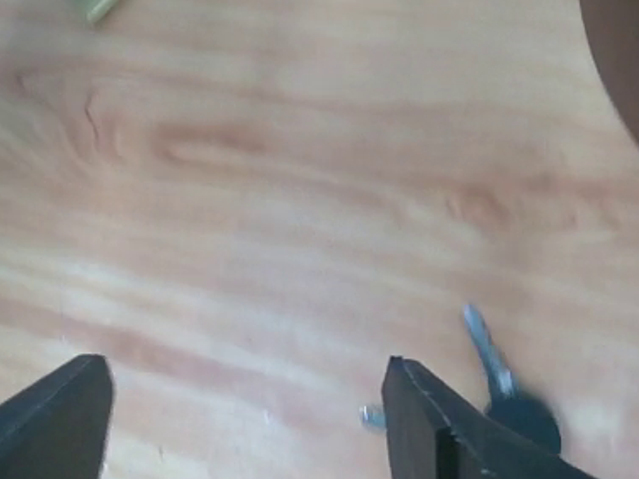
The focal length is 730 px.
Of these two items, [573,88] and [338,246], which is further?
[338,246]

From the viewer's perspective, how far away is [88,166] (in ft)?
1.079

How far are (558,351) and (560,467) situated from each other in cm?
19.4

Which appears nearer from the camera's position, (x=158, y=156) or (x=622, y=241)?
(x=622, y=241)

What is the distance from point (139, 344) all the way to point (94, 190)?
0.241ft

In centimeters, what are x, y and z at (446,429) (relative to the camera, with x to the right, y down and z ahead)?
(1.7, 2.6, 9.9)

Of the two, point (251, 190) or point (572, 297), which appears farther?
point (251, 190)

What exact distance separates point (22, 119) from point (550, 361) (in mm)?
257

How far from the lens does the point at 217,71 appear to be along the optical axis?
0.313 metres

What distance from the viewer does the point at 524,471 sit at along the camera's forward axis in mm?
85

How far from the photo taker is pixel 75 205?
330 millimetres

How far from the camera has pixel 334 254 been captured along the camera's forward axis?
0.296 meters

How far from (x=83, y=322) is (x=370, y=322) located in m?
0.133

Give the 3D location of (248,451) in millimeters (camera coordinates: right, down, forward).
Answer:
(-30, 90, 302)

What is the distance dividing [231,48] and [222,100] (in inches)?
0.88

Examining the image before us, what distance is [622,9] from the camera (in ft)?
0.774

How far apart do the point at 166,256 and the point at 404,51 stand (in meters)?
0.130

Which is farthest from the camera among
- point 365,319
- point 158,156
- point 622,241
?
point 158,156

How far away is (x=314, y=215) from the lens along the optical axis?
11.77 inches

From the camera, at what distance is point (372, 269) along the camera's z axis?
292 millimetres

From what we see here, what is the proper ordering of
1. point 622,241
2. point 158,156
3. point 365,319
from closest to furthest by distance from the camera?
1. point 622,241
2. point 365,319
3. point 158,156

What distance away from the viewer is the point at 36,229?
13.19 inches

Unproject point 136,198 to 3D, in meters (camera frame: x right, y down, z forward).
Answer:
(-0.082, -0.018, 0.321)
